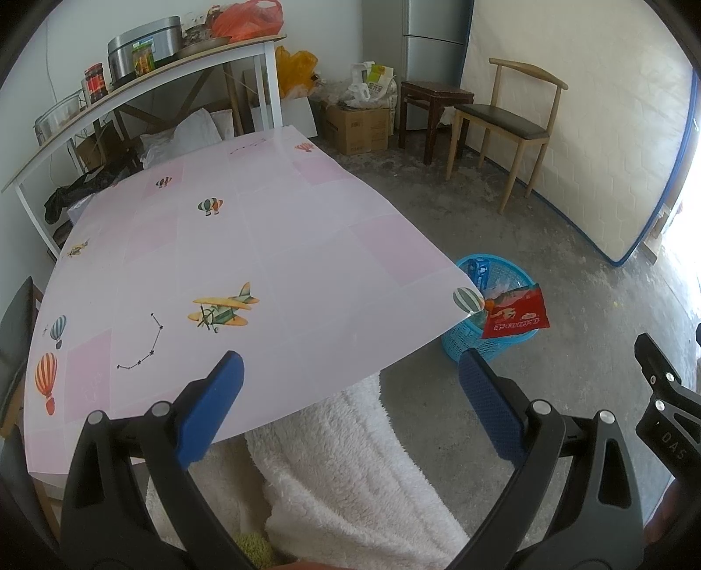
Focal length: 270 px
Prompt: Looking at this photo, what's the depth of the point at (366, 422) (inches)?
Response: I'd estimate 8.5 inches.

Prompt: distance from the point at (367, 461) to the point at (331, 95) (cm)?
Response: About 175.3 centimetres.

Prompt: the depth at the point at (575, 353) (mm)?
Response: Maybe 646 millimetres.

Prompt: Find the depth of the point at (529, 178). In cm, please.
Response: 122.6 centimetres from the camera.

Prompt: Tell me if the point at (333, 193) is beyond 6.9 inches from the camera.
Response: yep

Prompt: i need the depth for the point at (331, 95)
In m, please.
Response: The point at (331, 95) sits about 1.376 metres away.

